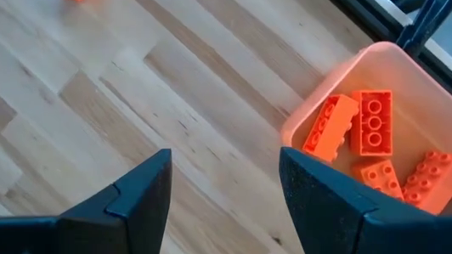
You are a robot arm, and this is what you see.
- What sign is the orange block near (331, 125)'s horizontal offset from centre if leftward counts as positive, positive or negative?
1) positive
2) negative
- 2) negative
- To protect a centred gripper from the orange block near (331, 125), on which side should a bumper pad go, left or right?
1) left
2) right
- 2) right
